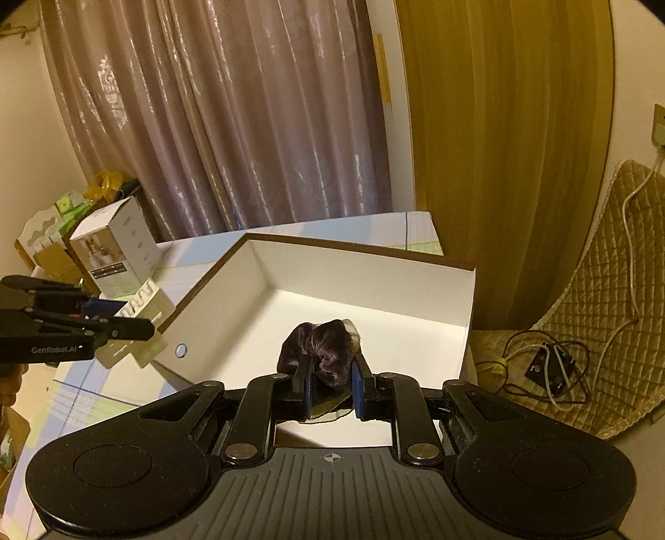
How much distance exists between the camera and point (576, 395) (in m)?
0.54

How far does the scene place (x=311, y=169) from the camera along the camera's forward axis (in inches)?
57.87

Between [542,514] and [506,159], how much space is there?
673mm

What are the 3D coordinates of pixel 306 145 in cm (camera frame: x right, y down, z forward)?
(-12.0, -68.6, 138.2)

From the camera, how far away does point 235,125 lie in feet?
4.29

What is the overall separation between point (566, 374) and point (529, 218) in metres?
0.39

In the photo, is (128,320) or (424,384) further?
(424,384)

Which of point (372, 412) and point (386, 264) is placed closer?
point (372, 412)

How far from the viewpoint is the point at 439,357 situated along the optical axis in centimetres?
37.7

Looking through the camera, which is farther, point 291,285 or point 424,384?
point 291,285

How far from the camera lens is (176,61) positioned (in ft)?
3.33

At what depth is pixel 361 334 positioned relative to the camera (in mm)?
430

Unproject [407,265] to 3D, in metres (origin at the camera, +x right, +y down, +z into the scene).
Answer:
(0.093, -0.028, 0.372)

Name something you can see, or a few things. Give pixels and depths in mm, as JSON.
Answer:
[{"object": "white product carton", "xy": [116, 249], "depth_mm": 526}, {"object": "packet", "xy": [146, 308], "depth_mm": 221}]

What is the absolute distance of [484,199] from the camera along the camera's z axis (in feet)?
1.98

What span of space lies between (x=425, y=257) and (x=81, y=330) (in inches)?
13.81

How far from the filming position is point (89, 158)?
139.9 cm

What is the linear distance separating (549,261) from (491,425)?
85.3 centimetres
